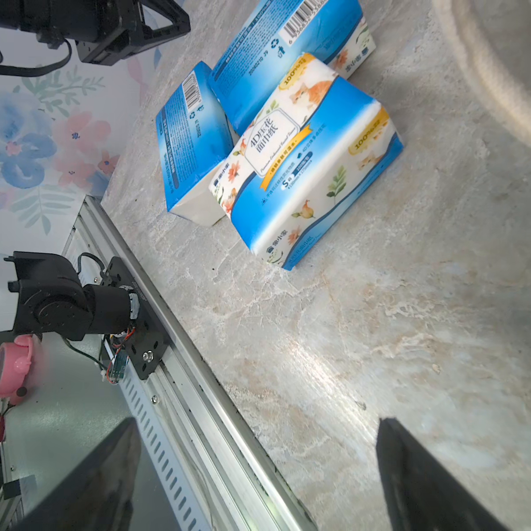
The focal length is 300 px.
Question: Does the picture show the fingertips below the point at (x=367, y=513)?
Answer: no

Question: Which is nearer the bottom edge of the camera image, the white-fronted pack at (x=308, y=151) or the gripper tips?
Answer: the gripper tips

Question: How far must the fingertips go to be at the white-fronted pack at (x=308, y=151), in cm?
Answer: 18.3

